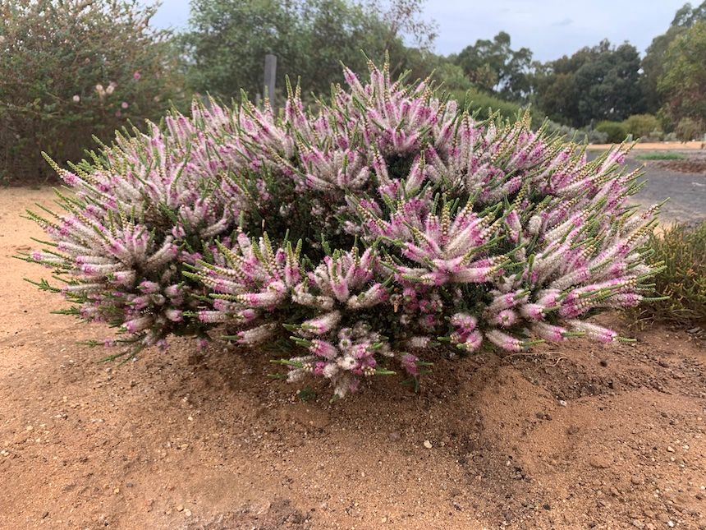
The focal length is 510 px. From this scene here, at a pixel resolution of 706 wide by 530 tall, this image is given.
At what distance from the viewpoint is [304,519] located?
214 centimetres

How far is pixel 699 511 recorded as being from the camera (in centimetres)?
215

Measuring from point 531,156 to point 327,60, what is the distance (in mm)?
15086

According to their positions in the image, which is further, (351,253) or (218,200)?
(218,200)

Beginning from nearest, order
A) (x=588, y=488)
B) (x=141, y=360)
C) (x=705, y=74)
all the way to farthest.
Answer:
1. (x=588, y=488)
2. (x=141, y=360)
3. (x=705, y=74)

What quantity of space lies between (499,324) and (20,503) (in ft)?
7.27

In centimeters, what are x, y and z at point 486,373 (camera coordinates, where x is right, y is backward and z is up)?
(83, -314, -67)

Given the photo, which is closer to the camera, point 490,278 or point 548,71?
point 490,278

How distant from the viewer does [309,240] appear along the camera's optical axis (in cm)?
272

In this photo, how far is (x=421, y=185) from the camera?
249cm

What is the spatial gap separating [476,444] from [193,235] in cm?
179

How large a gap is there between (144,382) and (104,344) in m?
0.47

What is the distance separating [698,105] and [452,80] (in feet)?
46.2

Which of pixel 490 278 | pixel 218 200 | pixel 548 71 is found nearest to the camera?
pixel 490 278

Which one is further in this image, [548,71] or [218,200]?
[548,71]

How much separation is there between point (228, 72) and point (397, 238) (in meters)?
15.5

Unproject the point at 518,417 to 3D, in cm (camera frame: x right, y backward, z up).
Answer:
(91, -277, -83)

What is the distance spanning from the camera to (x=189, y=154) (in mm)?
2791

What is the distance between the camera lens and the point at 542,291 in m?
2.04

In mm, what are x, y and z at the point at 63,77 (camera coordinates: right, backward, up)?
(-5085, -8875, 3289)

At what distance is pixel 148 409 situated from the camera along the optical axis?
282 centimetres

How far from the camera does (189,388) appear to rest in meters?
3.01

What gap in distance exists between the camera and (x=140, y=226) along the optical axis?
7.91ft
